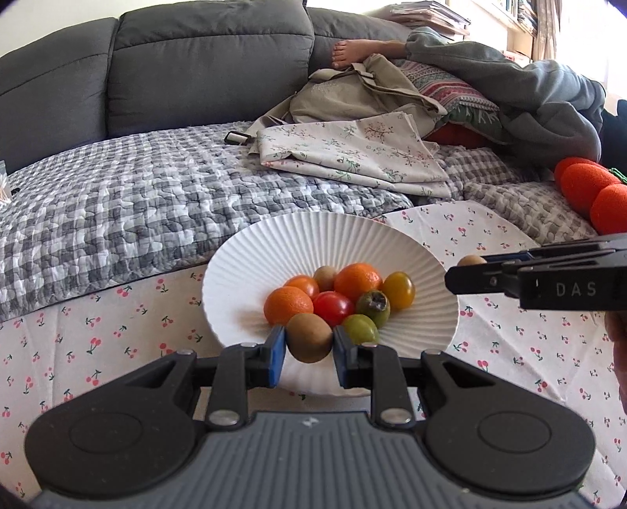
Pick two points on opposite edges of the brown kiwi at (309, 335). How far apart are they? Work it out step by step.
True size ≈ 2.6 cm
Edges: (309, 313), (309, 363)
Size in pixels = 363 - 313 = 50 px
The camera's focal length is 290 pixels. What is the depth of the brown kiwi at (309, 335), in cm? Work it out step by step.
Distance = focal length × true size / size in pixels = 290 × 2.6 / 50 = 15.1 cm
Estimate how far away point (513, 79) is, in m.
0.460
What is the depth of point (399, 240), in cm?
30.1
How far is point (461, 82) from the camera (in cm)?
54.1
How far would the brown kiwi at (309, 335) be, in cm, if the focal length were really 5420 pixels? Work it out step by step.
Distance = focal length × true size / size in pixels = 5420 × 2.6 / 50 = 281.8 cm
